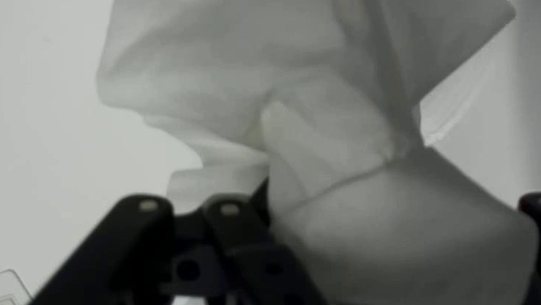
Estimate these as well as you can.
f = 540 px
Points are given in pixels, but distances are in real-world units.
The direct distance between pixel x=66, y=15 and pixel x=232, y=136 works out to 10.6 inches.
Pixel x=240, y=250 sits 4.1 inches from the camera.
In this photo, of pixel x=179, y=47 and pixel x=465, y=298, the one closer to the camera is pixel x=465, y=298.
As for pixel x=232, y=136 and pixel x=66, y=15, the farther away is pixel x=66, y=15.
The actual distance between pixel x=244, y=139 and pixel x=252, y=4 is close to 1.5 inches.
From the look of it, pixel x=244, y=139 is 6.0 inches from the camera.
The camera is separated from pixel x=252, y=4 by 5.7 inches.
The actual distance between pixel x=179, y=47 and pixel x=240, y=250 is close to 2.7 inches.
